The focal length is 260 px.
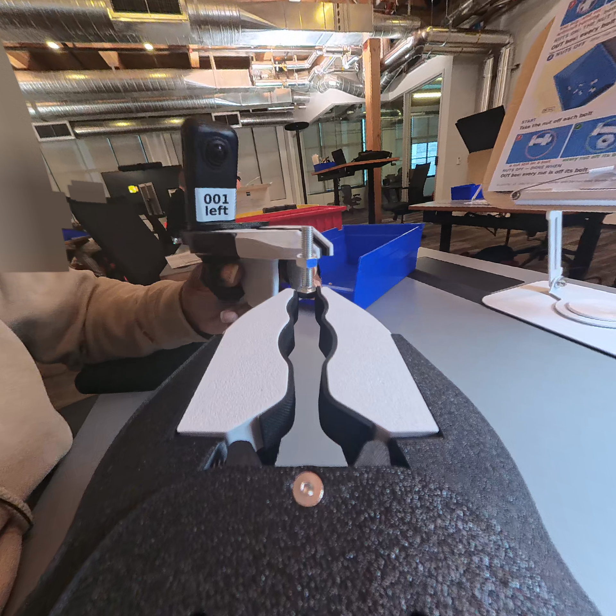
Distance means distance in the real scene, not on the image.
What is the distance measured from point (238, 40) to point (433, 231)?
372.7 cm

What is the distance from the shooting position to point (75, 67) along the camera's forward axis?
3.96 m

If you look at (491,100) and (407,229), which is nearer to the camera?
(407,229)

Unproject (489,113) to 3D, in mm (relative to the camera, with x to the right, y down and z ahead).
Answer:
(1077, -1151, 1532)

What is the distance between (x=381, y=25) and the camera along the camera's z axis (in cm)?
326.3

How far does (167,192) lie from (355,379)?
6047 mm

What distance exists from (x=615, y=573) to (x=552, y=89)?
0.47 meters

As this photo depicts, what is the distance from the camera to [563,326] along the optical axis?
0.33m

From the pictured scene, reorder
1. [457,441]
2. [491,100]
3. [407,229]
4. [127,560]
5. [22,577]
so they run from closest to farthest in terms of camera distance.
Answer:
[127,560], [457,441], [22,577], [407,229], [491,100]

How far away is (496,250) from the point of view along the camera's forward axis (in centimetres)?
203.8

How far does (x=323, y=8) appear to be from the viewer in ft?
9.80

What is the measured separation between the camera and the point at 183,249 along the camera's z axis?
1.16 m

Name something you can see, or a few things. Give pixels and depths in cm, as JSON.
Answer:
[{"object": "silver bolt", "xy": [308, 243], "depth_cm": 14.2}, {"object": "nut", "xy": [307, 262], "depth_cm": 14.2}, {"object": "grey table", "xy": [466, 366], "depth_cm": 28.8}]

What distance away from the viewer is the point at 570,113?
30.3cm

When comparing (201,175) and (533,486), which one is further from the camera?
(201,175)

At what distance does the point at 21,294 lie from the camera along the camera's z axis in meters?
0.28

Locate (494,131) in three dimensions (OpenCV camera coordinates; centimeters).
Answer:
(115.2, -109.5, 159.9)

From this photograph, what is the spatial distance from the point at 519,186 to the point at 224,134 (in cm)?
38.0
